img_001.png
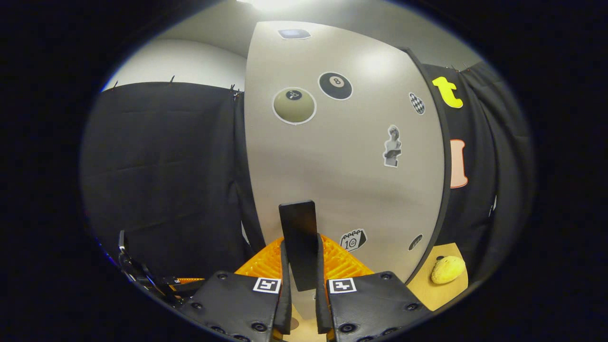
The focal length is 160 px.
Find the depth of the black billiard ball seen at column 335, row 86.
12.9 cm

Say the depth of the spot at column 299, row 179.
13.4 cm

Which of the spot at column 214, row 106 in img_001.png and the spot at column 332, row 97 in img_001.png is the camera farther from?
the spot at column 214, row 106 in img_001.png

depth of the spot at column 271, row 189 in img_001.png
12.9 cm

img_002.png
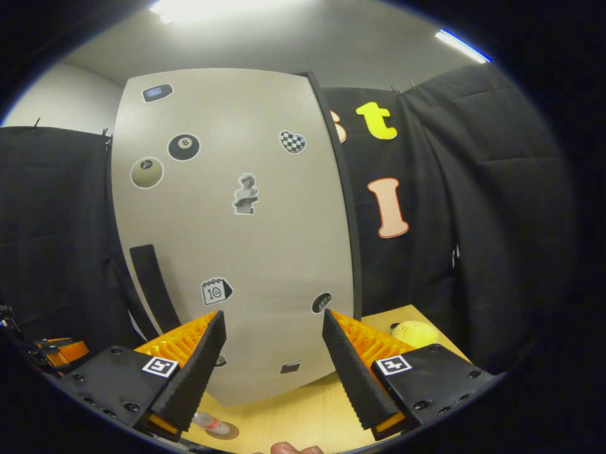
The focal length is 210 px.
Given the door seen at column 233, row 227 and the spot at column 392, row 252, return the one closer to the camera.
the door seen at column 233, row 227

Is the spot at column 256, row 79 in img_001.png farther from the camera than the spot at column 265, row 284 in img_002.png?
no

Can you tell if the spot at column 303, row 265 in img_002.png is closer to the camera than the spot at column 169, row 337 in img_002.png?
no

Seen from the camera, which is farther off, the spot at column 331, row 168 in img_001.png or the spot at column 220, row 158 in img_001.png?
the spot at column 220, row 158 in img_001.png

